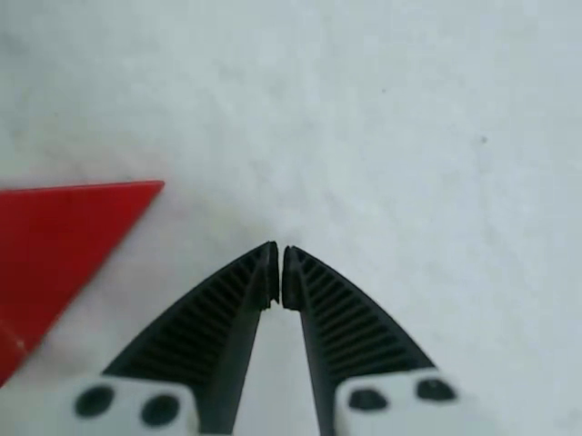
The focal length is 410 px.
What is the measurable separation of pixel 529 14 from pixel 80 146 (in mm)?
158

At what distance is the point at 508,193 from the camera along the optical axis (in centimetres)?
15.0

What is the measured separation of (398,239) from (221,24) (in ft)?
0.317

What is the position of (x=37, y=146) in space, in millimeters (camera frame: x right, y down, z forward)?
(-86, -23, 144)

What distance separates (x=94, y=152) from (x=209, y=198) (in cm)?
4.3

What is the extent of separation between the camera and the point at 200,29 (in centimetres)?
13.6

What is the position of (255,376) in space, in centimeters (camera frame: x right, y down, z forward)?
(-1.2, 6.4, 16.1)

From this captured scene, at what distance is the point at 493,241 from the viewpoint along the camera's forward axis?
153mm

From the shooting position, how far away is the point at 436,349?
0.160m

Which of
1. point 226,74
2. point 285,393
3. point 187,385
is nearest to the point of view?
point 187,385

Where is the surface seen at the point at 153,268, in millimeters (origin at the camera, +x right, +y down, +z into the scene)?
(-49, 21, 153)

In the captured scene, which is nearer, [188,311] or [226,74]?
[188,311]

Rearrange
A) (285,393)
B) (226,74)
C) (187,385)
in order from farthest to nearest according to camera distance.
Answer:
1. (285,393)
2. (226,74)
3. (187,385)

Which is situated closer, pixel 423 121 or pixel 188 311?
pixel 188 311

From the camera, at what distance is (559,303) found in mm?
157

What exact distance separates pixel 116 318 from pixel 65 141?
6.7 cm

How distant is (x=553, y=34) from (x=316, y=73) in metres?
0.080

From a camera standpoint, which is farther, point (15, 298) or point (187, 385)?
point (15, 298)

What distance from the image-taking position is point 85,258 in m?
0.144

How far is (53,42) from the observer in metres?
0.137

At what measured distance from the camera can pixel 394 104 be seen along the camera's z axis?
0.469ft

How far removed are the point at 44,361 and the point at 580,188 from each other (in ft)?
0.689

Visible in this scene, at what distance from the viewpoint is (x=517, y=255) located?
0.154 metres
